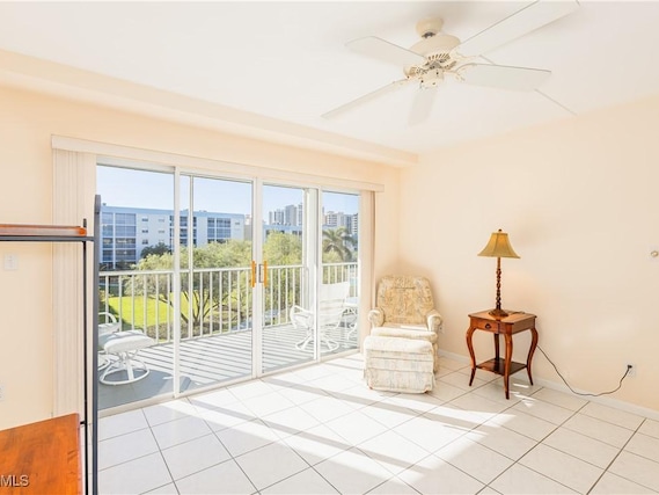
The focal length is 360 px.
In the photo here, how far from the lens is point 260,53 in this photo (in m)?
2.11

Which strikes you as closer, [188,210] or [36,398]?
[36,398]

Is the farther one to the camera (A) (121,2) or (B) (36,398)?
(B) (36,398)

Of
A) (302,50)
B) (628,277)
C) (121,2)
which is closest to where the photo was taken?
(121,2)

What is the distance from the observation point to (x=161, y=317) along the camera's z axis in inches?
136

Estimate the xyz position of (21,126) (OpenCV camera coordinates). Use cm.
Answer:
(-206, -81, 233)

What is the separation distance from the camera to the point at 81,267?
2571 millimetres

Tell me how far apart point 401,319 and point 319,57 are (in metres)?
3.02

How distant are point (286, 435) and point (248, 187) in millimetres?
2226

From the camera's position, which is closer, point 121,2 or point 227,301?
point 121,2

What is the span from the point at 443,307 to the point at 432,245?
75 cm

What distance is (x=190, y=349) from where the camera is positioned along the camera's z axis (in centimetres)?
361

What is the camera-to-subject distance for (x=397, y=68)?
7.55ft

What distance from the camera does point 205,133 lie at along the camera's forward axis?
3.13 m

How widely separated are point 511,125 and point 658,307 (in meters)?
1.90

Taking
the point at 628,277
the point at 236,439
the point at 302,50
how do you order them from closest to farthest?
the point at 302,50 → the point at 236,439 → the point at 628,277

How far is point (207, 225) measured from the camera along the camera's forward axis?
3295 mm

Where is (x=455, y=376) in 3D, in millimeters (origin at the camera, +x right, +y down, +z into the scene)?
(1281, 1307, 3670)

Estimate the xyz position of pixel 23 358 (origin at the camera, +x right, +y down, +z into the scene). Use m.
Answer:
(-2.09, 0.76, 2.38)

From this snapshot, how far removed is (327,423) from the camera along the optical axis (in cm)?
269

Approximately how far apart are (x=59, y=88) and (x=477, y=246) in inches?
153

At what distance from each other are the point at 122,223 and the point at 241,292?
1.28 metres

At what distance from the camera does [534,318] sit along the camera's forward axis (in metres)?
3.33
